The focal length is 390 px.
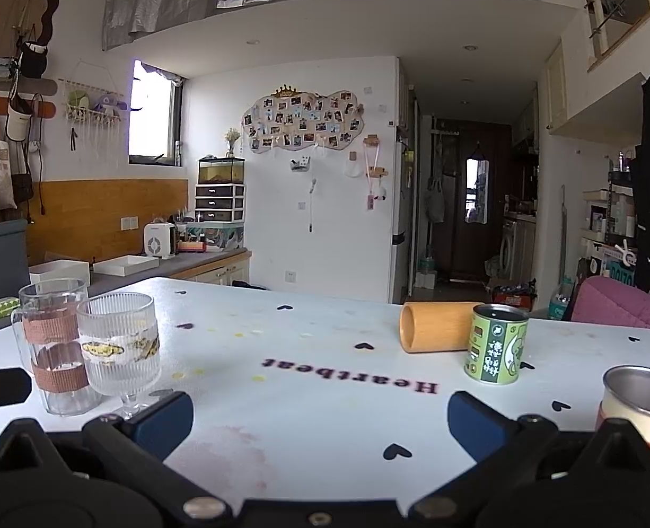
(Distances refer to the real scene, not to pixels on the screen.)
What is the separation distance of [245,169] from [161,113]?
88.8 centimetres

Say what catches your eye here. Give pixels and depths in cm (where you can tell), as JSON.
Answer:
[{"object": "pink chair", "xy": [643, 321]}, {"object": "green tin can", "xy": [497, 343], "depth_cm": 43.9}]

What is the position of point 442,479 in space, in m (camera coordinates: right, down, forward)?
(0.098, 0.175, 0.279)

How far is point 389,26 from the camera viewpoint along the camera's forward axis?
201.1 centimetres

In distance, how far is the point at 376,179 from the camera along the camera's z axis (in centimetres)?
272.0

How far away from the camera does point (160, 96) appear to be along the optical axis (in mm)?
2846

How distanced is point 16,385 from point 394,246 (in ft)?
9.035

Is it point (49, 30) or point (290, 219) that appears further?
point (290, 219)

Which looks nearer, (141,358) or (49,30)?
(141,358)

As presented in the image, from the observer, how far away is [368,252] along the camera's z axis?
2.820 m

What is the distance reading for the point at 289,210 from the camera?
9.668ft

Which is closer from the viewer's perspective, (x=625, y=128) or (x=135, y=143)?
(x=625, y=128)

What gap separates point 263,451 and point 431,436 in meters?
0.159

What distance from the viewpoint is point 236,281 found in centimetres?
291.3

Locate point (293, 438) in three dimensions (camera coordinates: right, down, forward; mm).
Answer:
(-29, 161, 340)

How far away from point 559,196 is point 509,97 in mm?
1414

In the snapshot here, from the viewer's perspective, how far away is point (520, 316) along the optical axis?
1.505 feet

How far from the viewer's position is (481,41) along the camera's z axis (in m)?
2.024
